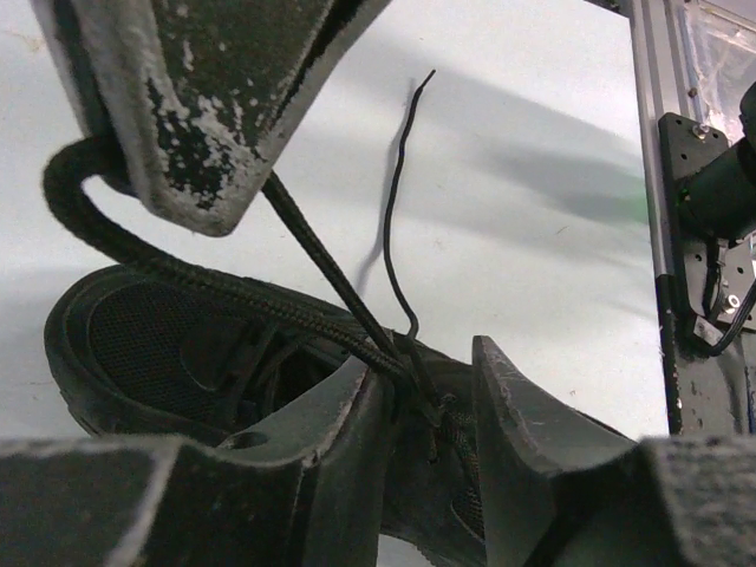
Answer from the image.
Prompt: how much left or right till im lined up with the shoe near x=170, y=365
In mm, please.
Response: Left 99 mm

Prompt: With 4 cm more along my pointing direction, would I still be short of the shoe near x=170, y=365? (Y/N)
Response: N

